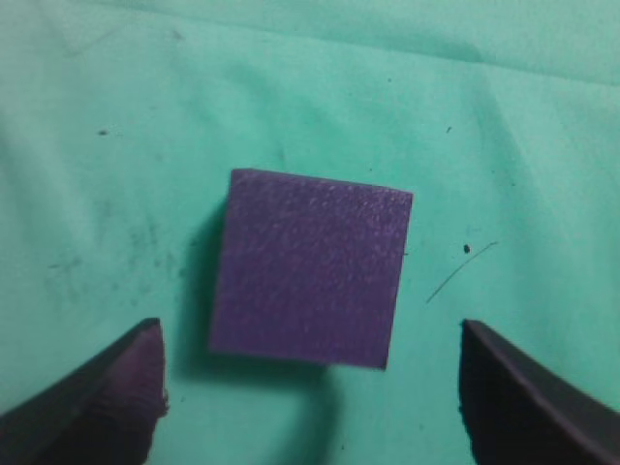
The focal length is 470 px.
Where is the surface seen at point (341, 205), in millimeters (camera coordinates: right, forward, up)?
(9, 143, 3)

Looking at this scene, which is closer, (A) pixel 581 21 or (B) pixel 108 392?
(B) pixel 108 392

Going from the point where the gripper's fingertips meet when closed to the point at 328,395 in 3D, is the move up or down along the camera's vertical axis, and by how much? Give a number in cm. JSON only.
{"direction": "down", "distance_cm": 5.3}

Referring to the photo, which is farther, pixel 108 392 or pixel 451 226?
pixel 451 226

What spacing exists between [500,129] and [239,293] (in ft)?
0.42

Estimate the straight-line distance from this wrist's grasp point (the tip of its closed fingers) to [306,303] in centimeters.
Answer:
2.4

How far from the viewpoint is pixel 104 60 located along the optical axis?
194 millimetres

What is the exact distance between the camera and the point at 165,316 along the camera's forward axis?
202 millimetres

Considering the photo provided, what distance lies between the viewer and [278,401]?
0.21 m

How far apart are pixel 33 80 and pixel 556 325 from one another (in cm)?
24.0

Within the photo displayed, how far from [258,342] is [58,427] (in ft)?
0.25

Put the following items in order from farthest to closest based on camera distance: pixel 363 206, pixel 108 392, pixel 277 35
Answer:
pixel 277 35 > pixel 363 206 > pixel 108 392

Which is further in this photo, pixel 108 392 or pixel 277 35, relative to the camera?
pixel 277 35

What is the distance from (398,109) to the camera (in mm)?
197

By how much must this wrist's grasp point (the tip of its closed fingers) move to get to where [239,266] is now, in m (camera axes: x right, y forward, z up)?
(-0.021, 0.023, 0.010)

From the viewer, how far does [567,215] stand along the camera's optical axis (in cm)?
20.1

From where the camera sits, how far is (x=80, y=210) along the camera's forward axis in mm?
198

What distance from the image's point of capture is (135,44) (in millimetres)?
193

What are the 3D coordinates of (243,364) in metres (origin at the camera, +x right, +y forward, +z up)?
(-0.029, 0.204, -0.064)

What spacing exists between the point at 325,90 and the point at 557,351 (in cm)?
14.8

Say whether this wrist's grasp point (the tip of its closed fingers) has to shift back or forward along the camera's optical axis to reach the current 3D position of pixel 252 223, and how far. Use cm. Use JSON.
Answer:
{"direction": "forward", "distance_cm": 2.2}

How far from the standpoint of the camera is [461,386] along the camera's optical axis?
0.355 feet

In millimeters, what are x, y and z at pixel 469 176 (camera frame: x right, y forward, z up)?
(66, 199, 16)

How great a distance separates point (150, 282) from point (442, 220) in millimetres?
125

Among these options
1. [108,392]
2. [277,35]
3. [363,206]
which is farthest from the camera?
[277,35]

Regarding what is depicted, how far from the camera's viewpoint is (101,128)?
195 millimetres

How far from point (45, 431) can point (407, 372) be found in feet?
0.53
